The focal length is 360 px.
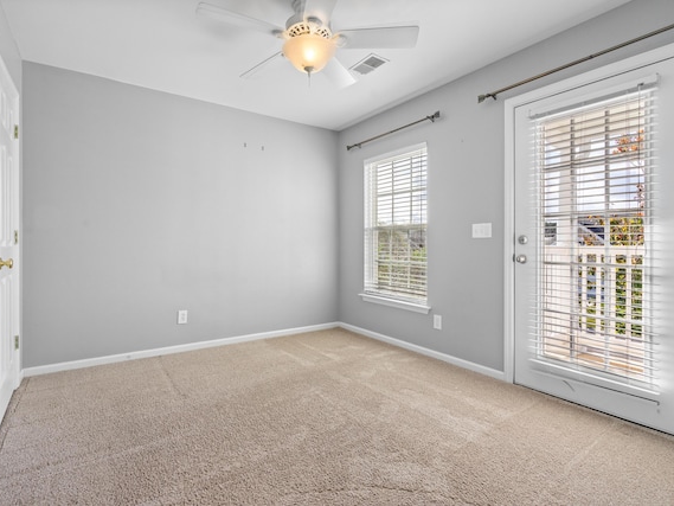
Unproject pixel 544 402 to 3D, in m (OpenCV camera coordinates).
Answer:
(1.40, 1.01, 2.52)

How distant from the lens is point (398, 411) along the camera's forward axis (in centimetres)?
235

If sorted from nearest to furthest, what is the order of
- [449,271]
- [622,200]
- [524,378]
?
1. [622,200]
2. [524,378]
3. [449,271]

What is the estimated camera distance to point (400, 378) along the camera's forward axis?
293cm

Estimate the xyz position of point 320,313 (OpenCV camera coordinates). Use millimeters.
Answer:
(-215, 765, 4593)

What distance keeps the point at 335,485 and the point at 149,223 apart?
2826mm

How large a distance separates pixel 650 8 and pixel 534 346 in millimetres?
2199

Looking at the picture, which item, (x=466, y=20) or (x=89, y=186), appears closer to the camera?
(x=466, y=20)

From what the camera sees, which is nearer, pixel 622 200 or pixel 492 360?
pixel 622 200

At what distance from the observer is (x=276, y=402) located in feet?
8.07

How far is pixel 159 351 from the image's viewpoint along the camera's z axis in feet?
11.2

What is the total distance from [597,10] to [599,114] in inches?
24.8

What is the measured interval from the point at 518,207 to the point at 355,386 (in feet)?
5.98

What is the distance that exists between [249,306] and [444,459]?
268cm

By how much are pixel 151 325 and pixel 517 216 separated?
3.33 metres

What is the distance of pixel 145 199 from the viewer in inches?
132

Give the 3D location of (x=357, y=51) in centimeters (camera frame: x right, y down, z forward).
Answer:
(15, -152, 275)

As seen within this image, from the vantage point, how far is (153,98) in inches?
133

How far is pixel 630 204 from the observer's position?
2229 millimetres

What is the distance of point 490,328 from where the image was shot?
300 cm

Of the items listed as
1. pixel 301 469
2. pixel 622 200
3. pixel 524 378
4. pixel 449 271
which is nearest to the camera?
pixel 301 469

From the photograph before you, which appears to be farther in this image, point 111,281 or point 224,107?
point 224,107

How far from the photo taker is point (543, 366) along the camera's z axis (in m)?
2.66
